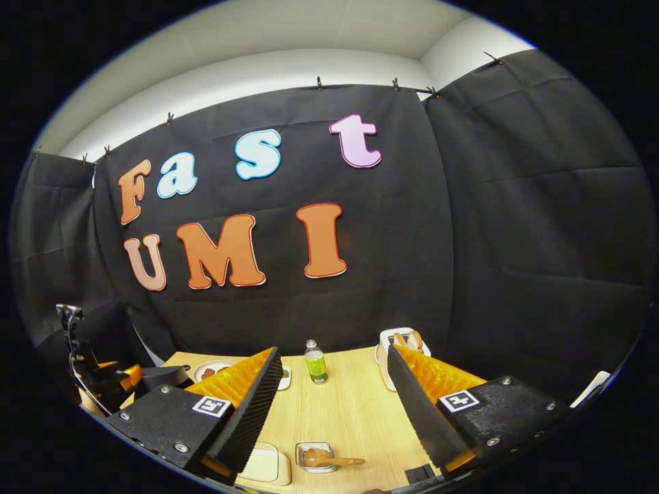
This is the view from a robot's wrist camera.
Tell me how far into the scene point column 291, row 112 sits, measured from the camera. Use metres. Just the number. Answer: 0.780
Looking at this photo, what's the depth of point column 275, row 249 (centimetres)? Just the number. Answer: 83.9
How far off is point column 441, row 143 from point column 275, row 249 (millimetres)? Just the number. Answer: 908
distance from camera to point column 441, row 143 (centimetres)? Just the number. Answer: 81.7
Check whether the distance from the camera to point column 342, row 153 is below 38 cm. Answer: Nope
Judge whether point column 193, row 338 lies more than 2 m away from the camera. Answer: Nope
